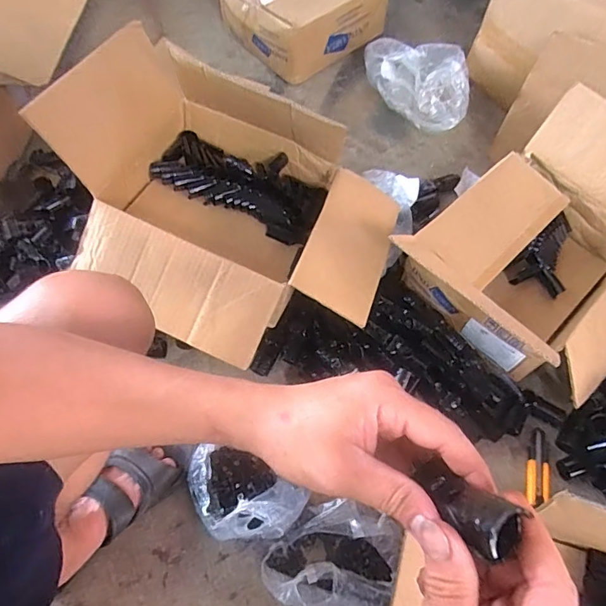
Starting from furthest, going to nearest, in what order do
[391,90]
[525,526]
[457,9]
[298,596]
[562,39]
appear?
1. [457,9]
2. [391,90]
3. [562,39]
4. [298,596]
5. [525,526]

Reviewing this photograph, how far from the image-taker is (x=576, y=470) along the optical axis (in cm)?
73.1

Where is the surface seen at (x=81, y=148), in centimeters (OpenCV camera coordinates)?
(-33.3, -23.3, 69.9)

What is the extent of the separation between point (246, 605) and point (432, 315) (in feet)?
1.735

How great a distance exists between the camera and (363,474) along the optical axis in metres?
0.265

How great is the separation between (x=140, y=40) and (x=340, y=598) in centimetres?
86.1

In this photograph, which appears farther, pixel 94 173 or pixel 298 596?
pixel 94 173

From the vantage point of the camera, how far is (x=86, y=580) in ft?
2.139

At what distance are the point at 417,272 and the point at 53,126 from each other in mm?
591

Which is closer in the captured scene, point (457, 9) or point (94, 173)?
point (94, 173)

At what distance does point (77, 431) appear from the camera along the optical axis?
301mm

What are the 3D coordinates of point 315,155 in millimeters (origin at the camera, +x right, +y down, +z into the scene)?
(22, -259, 817)

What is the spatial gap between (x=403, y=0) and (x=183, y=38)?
2.046 ft

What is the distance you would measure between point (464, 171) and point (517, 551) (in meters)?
0.926

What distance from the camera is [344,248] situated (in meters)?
0.733

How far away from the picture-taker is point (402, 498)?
0.260m

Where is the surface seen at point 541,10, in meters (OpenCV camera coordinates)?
(0.490, -0.601, 0.952)

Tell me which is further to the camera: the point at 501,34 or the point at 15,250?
the point at 501,34

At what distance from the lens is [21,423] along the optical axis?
0.293 m

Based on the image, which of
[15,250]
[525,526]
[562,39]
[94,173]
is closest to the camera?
[525,526]

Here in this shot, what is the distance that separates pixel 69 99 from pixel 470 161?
2.662ft

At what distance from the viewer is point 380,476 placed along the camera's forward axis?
265 millimetres

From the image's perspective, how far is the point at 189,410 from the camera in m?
0.301
